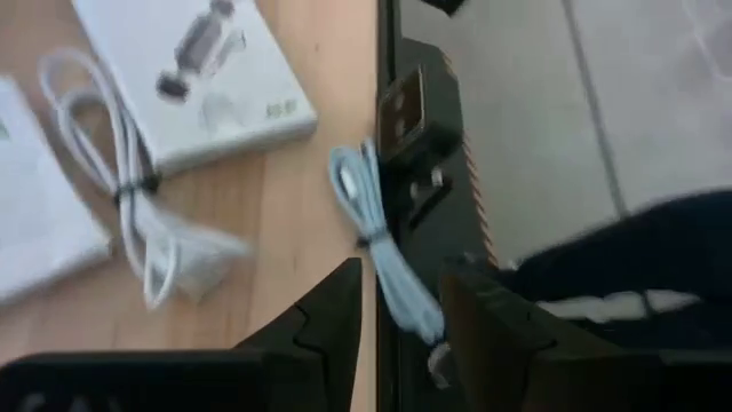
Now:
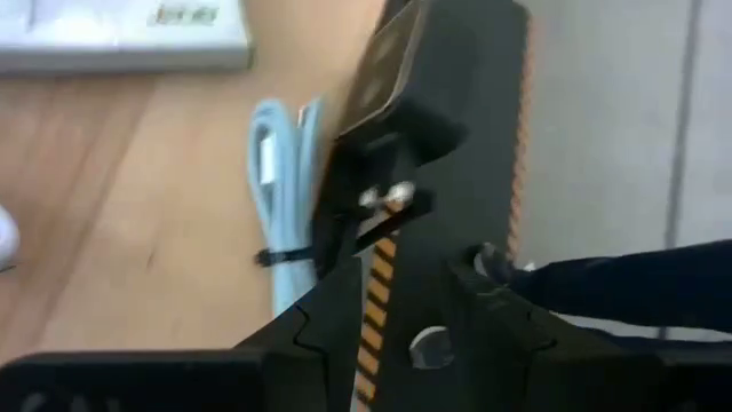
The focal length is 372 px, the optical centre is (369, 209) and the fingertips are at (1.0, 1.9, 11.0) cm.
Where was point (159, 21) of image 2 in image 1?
[270, 114]
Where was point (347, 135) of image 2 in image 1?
[397, 155]
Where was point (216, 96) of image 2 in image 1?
[302, 154]
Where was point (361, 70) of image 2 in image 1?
[385, 117]
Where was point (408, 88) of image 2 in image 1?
[430, 116]
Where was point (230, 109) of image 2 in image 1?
[311, 160]
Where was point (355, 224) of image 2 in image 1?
[405, 213]
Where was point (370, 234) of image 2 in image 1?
[418, 213]
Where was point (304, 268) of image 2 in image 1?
[390, 243]
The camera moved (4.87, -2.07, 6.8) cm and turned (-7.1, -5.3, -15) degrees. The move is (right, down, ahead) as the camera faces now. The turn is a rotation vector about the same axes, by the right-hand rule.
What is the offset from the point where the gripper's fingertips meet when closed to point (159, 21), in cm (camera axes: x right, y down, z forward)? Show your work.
Same point in image 1: (270, 114)
Lens distortion: small
Corrected for the turn = (270, 114) rotated by (7.1, 5.3, 15) degrees = (337, 47)
Shift in x = 337 − 159 = 178 px
Pixels from centre = 337 − 369 = -32 px
Depth = (focal length × move right − pixels from centre × move ahead) / shift = (372 × 4.87 − (-32) × 6.8) / 178 = (1811.64 − (-217.6)) / 178 = 2029.24 / 178 = 11.4 cm
Right of the camera = (x − centre x) × depth / focal length = (159 − 369) × 11.4 / 372 = -6.4 cm
Down from the camera = (y − centre y) × depth / focal length = (21 − 209) × 11.4 / 372 = -5.8 cm
From the fingertips = (right, down, depth) − fingertips = (-6.4, -5.8, 11.4) − (1.0, 1.9, 11.0) = (-7.4, -7.7, 0.4) cm
If I closed now, would that point be between the fingertips? no
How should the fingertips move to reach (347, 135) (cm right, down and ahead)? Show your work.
Same point in image 1: (397, 155)
Lens distortion: small
Corrected for the turn = (397, 155) rotated by (7.1, 5.3, 15) degrees = (452, 120)
Shift in x = 452 − 347 = 105 px
Pixels from centre = 452 − 369 = 83 px
Depth = (focal length × move right − pixels from centre × move ahead) / shift = (372 × 4.87 − 83 × 6.8) / 105 = (1811.64 − 564.4) / 105 = 1247.24 / 105 = 11.9 cm
Right of the camera = (x − centre x) × depth / focal length = (347 − 369) × 11.9 / 372 = -0.7 cm
Down from the camera = (y − centre y) × depth / focal length = (135 − 209) × 11.9 / 372 = -2.4 cm
From the fingertips = (right, down, depth) − fingertips = (-0.7, -2.4, 11.9) − (1.0, 1.9, 11.0) = (-1.7, -4.3, 0.9) cm
If I closed now, would that point be between the fingertips? no
